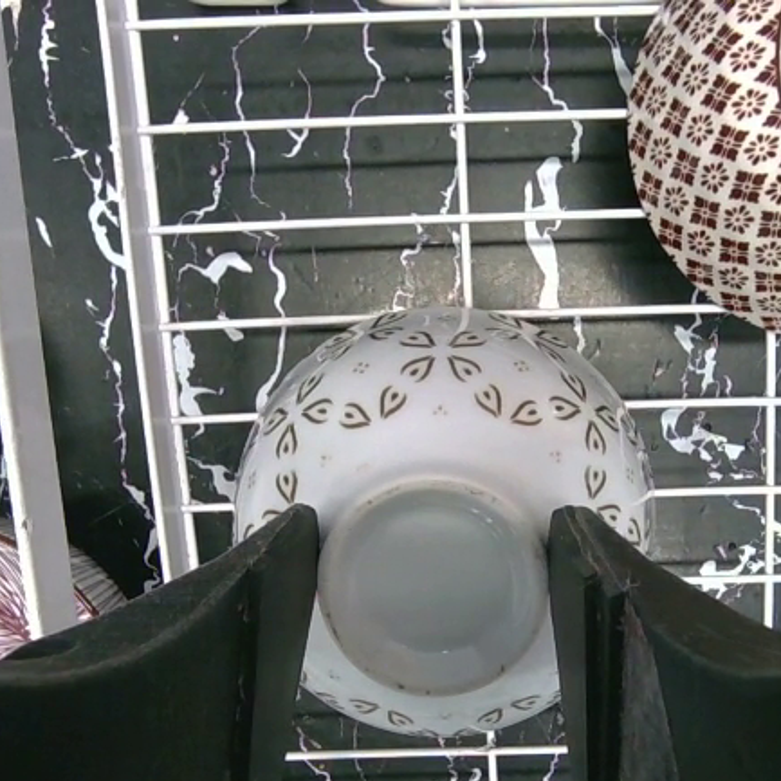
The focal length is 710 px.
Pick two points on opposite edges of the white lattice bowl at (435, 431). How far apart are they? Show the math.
True size ≈ 10.5 cm
Edges: (324, 702), (539, 330)
Apparent size = √((539 - 324)² + (702 - 330)²) = 430 px
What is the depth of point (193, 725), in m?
0.079
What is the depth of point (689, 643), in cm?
7.6
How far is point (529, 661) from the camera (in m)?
0.159
